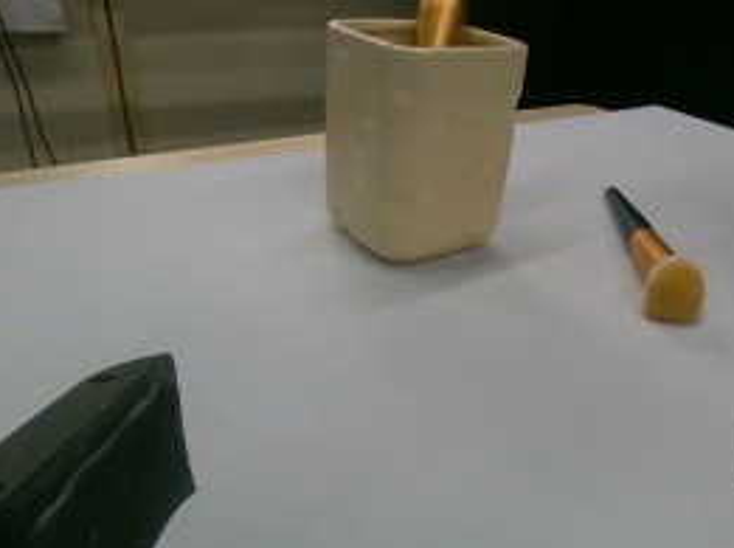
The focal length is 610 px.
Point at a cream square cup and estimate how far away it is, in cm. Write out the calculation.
Location: (420, 99)
Opposite edges: (427, 49), (427, 257)
Apparent size = 257 - 49 = 208 px
Actual size ≈ 10.2 cm
Distance = focal length · actual size / apparent size = 610 · 10.2 / 208 = 29.9 cm
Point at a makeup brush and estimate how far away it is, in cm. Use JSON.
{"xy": [670, 274], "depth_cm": 29.7}
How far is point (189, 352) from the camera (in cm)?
25.2
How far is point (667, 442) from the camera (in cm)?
23.1
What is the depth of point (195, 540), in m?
0.180
